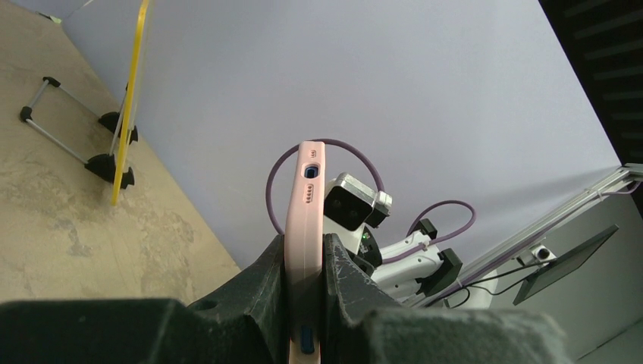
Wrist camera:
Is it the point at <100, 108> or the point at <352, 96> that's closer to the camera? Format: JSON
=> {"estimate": "point at <100, 108>"}
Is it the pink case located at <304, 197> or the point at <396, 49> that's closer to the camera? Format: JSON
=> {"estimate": "pink case located at <304, 197>"}
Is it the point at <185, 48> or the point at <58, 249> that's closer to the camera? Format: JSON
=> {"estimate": "point at <58, 249>"}
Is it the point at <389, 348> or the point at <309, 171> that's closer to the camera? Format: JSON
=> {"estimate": "point at <389, 348>"}
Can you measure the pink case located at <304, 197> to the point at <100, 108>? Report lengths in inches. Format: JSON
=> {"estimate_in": 27.3}
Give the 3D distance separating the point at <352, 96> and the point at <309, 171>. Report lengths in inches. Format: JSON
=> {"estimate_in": 26.3}
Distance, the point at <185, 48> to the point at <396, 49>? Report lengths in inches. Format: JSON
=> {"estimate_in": 19.1}
